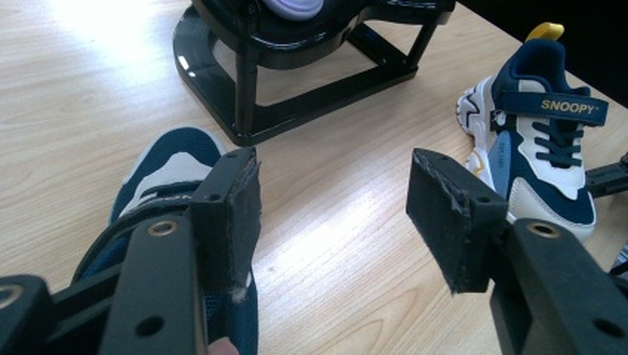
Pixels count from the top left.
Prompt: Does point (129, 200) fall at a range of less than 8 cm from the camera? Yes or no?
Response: no

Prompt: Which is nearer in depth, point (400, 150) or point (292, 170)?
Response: Looks like point (292, 170).

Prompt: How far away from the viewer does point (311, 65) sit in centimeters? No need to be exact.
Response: I'd say 39 cm.

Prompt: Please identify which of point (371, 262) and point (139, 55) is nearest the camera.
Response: Point (371, 262) is closer to the camera.

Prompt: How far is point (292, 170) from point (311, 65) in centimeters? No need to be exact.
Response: I get 17 cm.

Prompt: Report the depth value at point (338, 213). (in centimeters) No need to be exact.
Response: Looks like 27 cm.

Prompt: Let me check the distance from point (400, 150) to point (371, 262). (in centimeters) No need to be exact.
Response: I'd say 13 cm.

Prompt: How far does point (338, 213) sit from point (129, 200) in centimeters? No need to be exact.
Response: It comes to 15 cm.

